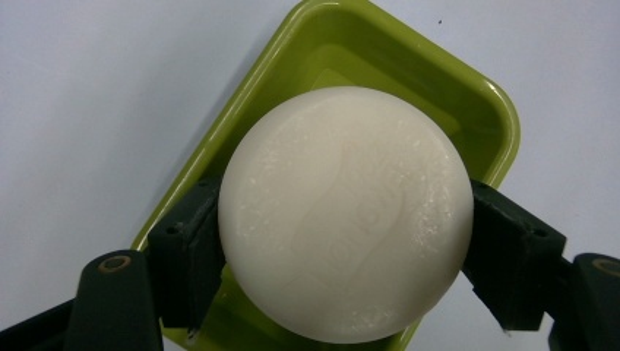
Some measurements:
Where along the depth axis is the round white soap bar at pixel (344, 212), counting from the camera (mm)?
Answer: 72mm.
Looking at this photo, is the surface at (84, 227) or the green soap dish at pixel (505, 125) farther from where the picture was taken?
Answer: The surface at (84, 227).
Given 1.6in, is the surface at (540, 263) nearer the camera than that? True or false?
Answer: False.
